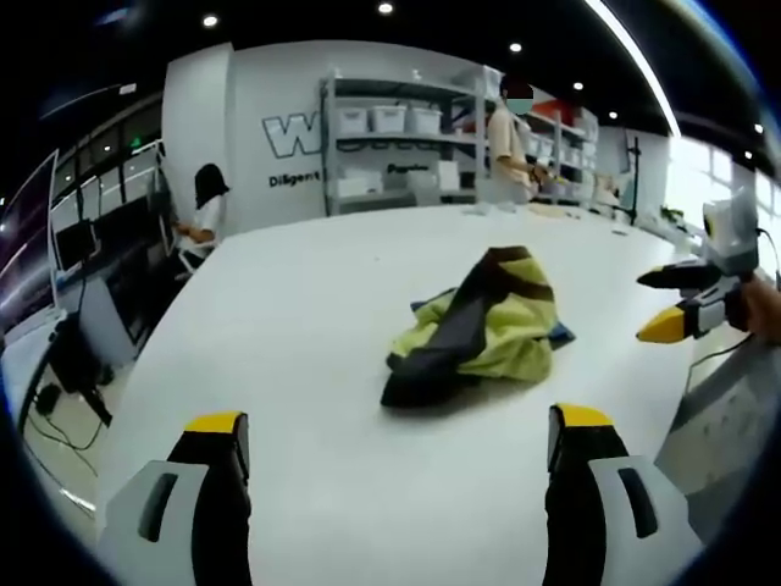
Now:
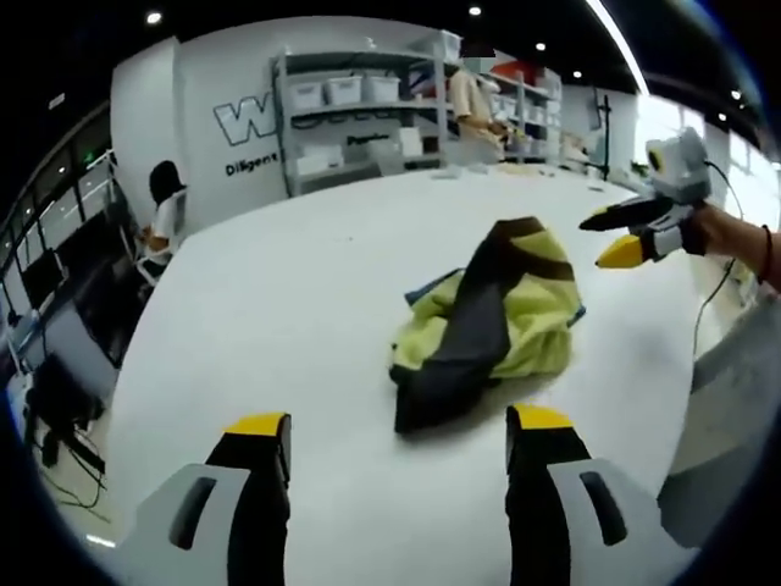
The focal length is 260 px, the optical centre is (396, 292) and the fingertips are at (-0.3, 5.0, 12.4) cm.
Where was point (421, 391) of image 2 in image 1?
[402, 374]
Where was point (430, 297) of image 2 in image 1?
[430, 306]
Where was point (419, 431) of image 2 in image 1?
[401, 409]
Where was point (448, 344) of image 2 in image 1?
[434, 340]
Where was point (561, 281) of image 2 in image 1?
[541, 301]
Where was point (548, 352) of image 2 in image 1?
[522, 360]
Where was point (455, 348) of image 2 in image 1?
[438, 342]
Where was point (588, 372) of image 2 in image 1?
[564, 387]
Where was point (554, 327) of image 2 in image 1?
[528, 339]
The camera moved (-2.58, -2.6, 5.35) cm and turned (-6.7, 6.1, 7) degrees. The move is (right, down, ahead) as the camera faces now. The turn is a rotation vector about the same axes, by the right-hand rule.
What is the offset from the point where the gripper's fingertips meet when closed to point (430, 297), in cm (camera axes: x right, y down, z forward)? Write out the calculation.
Same point in image 1: (430, 306)
Lens distortion: small
With the camera's turn undone = (430, 306) rotated by (6.7, -6.1, -7) degrees = (402, 273)
Parallax in x = 402 - 430 = -28 px
Pixels from centre = 402 - 396 = 6 px
Depth = (focal length × move right - pixels from centre × move ahead) / parallax = (260 × (-2.58) - 6 × 5.35) / (-28) = (-670.8 - 32.1) / (-28) = -702.9 / (-28) = 25.1 cm
Right of the camera = (x - centre x) × depth / focal length = (430 - 396) × 25.1 / 260 = 3.3 cm
Down from the camera = (y - centre y) × depth / focal length = (297 - 292) × 25.1 / 260 = 0.5 cm
Offset = (right, down, depth) - fingertips = (3.3, 0.5, 25.1) - (-0.3, 5.0, 12.4) = (3.6, -4.5, 12.7) cm
Is that point where the fingertips would close? no
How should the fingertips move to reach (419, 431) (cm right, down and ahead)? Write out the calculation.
Same point in image 1: (401, 409)
Lens distortion: too large to triangulate
Estimated depth ≈ 18.2 cm
Right of the camera ≈ 1.8 cm
Down from the camera ≈ 10.9 cm
Offset = (right, down, depth) - fingertips = (1.8, 10.9, 18.2) - (-0.3, 5.0, 12.4) = (2.1, 5.9, 5.8) cm
Is that point where the fingertips would close? no
